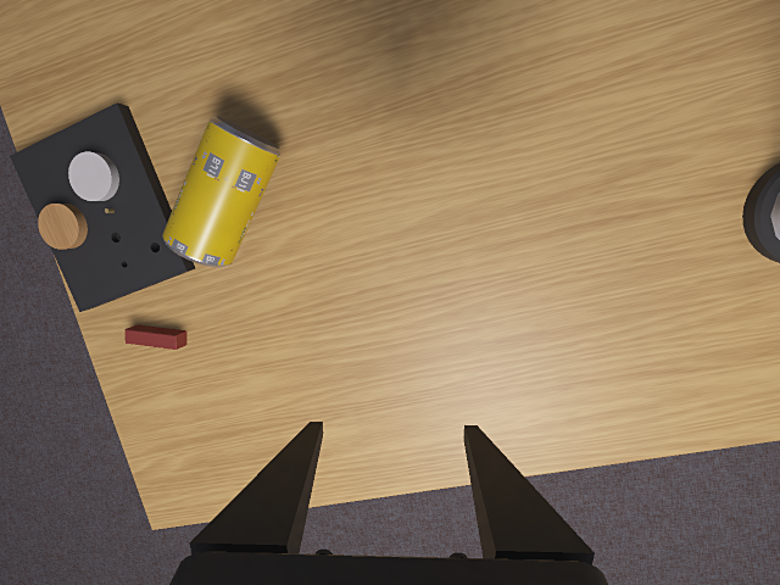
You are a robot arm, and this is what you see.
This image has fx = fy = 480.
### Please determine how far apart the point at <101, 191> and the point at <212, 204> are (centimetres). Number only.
14

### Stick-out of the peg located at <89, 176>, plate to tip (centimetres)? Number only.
1

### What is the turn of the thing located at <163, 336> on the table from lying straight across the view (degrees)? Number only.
4

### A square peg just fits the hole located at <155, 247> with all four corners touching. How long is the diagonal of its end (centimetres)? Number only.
1

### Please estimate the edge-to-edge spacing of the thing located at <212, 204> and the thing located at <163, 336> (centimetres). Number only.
10

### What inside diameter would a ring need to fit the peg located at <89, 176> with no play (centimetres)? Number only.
5

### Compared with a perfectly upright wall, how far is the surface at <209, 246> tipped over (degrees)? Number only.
51

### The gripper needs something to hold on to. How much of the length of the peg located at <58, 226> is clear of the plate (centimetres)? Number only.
1

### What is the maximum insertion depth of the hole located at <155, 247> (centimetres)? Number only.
1

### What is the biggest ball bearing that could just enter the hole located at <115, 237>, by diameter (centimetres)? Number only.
1

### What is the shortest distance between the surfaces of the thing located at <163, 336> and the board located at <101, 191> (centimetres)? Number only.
3

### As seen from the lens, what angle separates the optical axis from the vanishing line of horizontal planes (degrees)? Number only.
76

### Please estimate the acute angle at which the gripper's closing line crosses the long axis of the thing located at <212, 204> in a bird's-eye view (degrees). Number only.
63

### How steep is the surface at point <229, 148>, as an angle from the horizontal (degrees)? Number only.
11

